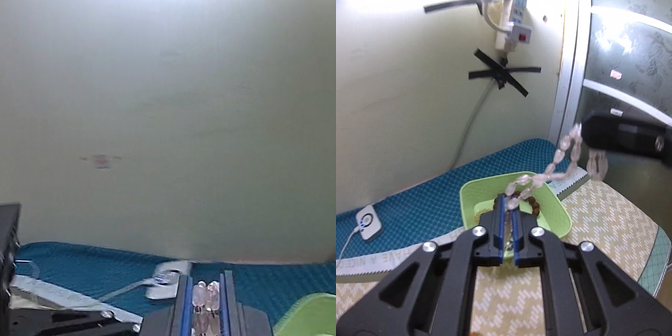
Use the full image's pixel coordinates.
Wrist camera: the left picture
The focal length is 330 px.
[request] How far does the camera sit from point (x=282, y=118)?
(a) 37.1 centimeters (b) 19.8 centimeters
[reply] a
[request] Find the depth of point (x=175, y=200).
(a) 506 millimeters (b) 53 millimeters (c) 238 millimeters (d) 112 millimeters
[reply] a
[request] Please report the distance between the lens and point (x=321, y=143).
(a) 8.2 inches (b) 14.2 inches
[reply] b
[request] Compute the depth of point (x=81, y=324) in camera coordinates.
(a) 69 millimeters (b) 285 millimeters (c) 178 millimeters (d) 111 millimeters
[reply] c
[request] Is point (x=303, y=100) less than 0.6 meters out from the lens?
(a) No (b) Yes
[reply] b
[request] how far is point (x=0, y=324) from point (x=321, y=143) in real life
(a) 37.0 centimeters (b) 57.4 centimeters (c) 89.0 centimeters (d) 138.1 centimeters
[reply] a
